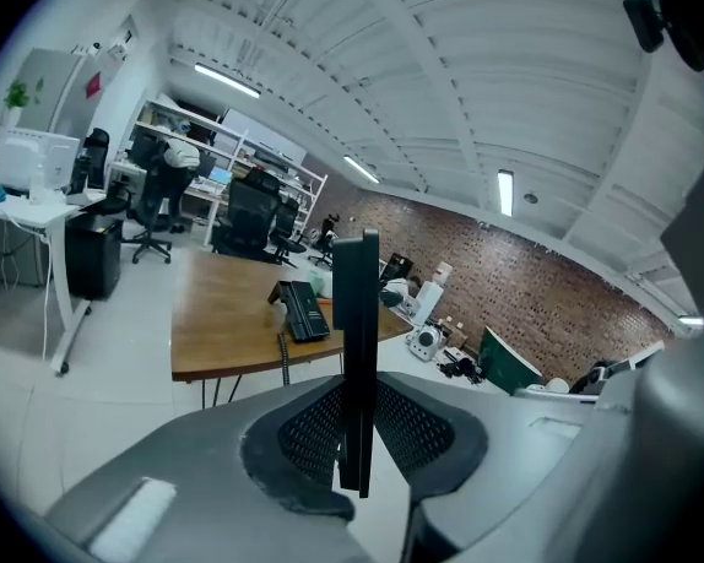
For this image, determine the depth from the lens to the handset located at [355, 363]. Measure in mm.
101 millimetres.

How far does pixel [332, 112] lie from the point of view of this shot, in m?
2.340 metres.

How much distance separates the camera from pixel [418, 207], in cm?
360.6 centimetres.

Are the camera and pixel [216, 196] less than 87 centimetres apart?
No.

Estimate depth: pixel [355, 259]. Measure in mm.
99 millimetres.

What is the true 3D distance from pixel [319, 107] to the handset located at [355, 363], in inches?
145.7 inches.

